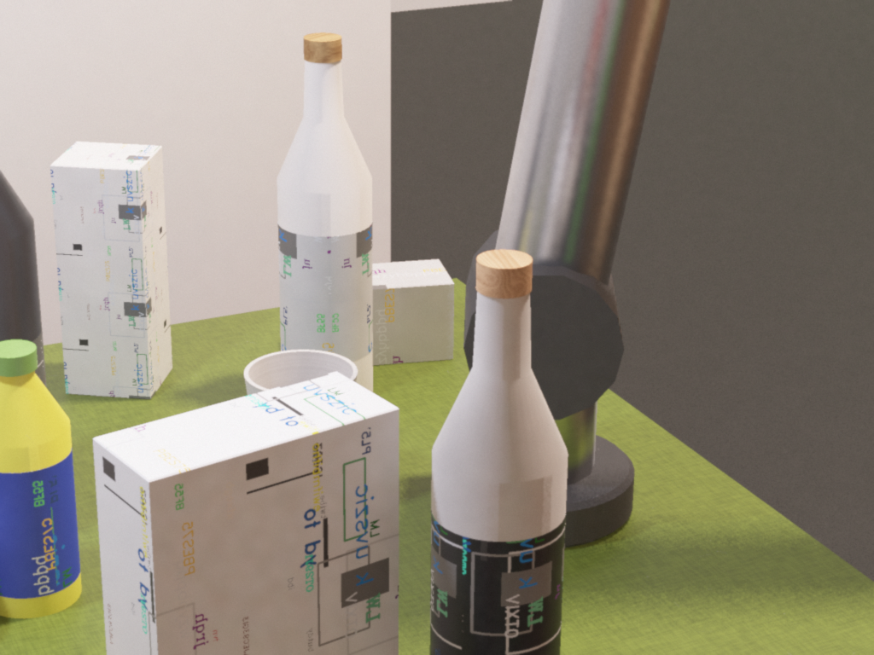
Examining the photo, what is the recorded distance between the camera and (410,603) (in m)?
1.280

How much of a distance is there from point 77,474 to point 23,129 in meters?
0.470

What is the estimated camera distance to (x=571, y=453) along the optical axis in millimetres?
1358

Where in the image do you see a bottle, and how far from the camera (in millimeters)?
[498, 488], 1036 millimeters

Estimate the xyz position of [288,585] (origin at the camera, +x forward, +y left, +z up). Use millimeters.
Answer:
(1053, 82, -142)

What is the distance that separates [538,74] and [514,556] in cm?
36.7

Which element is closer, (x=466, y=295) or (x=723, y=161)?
(x=466, y=295)

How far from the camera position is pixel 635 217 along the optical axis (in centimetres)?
443.2

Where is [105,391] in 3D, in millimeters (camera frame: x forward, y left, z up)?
(1583, 274, -53)

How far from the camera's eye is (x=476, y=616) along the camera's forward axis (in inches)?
42.08

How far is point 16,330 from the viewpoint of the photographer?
4.187ft

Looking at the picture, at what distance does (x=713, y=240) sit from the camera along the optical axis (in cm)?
428.9

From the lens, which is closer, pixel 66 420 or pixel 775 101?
pixel 66 420

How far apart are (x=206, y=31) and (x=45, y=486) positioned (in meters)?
0.728

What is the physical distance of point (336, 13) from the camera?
74.66 inches

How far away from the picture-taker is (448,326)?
1.651m

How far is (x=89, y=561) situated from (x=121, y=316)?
284mm

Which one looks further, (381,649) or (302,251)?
(302,251)
